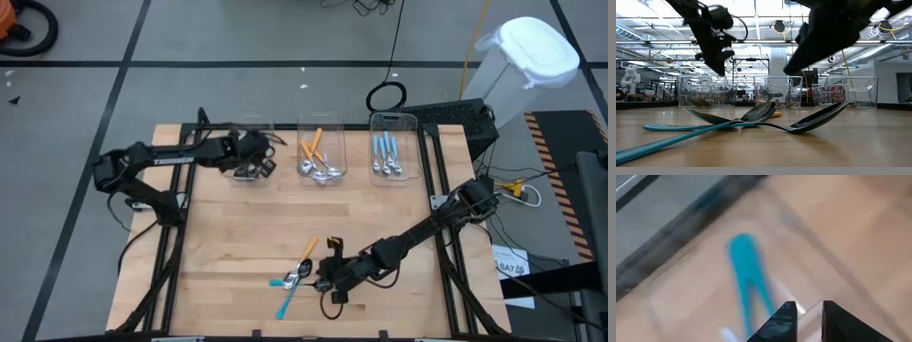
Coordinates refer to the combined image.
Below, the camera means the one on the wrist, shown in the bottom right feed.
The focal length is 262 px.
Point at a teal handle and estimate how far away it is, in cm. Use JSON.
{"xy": [747, 284], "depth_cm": 23.6}
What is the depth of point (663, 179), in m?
0.290
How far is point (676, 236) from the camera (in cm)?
26.1
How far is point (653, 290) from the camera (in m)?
0.256
